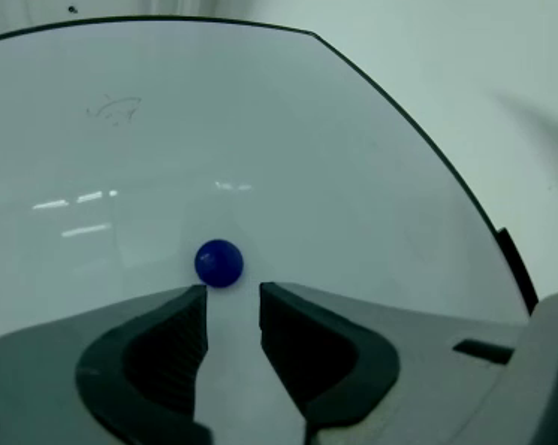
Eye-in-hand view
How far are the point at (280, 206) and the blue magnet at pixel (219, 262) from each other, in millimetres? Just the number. 68
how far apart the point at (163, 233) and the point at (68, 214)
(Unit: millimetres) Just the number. 66
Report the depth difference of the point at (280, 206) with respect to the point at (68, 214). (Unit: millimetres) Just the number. 70
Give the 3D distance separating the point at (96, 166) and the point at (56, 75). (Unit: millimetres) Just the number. 155
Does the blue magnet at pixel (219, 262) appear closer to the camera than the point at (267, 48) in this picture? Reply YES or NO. YES
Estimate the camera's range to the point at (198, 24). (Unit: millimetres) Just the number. 281
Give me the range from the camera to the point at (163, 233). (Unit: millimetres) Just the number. 130
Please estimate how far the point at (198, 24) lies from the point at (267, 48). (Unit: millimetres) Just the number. 135
